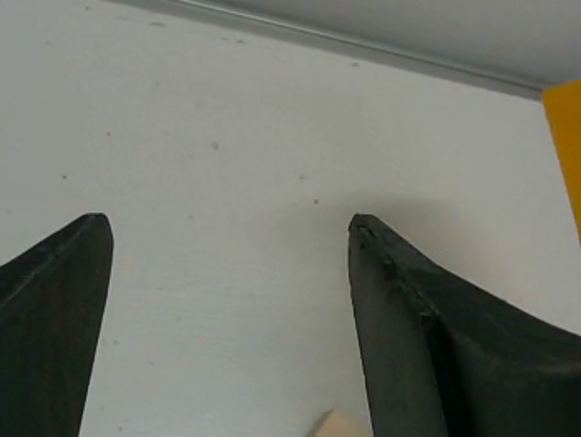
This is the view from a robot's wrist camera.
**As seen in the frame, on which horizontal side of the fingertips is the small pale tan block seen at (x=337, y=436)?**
Right.

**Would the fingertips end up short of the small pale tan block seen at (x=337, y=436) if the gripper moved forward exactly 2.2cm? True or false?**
True.

